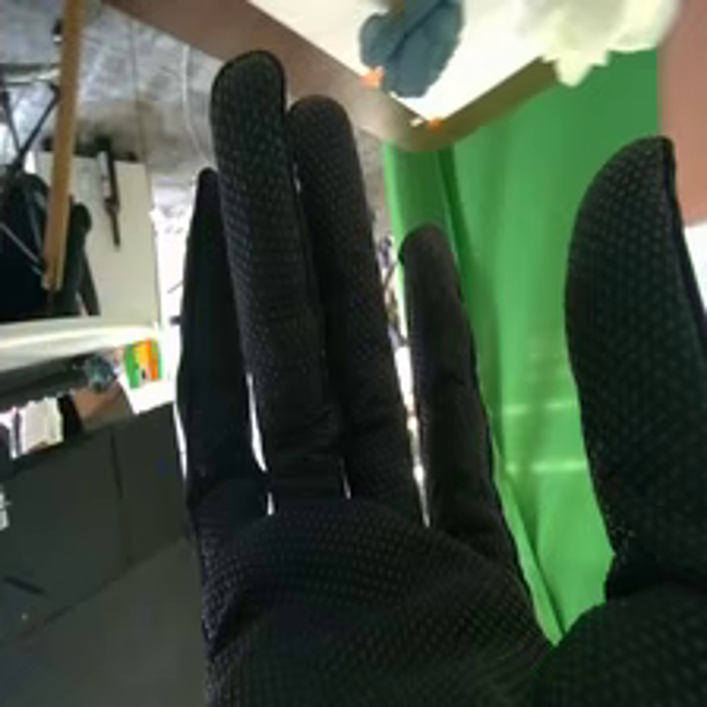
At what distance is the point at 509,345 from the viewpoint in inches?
50.65

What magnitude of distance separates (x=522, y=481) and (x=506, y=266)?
441 mm

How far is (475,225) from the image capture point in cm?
132.5

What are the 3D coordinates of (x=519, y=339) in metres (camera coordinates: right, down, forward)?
(0.579, -0.024, 1.268)

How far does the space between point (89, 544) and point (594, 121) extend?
1465 millimetres

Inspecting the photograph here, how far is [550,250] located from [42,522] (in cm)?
137.3

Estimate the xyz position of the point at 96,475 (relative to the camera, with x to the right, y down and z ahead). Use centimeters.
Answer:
(-46.8, 12.5, 63.4)

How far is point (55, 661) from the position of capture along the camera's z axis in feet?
1.848

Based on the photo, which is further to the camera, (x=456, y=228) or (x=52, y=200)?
(x=456, y=228)

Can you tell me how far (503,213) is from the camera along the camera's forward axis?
4.181 feet

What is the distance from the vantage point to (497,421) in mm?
1322

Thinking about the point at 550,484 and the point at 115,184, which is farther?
the point at 115,184

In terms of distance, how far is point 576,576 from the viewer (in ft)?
3.991

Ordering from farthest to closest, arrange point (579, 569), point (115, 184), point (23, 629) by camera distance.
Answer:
point (115, 184)
point (579, 569)
point (23, 629)

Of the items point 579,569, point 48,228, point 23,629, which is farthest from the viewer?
point 579,569

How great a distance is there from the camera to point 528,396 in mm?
1262

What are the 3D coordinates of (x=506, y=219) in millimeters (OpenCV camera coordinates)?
(534, -265, 1269)

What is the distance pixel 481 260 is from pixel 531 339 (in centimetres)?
23.7

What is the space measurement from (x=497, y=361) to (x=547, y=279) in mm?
231

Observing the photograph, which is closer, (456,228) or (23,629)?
(23,629)

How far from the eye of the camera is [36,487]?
1.875 feet

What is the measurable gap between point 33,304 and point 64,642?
0.401 m

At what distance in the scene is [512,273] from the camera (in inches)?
49.92
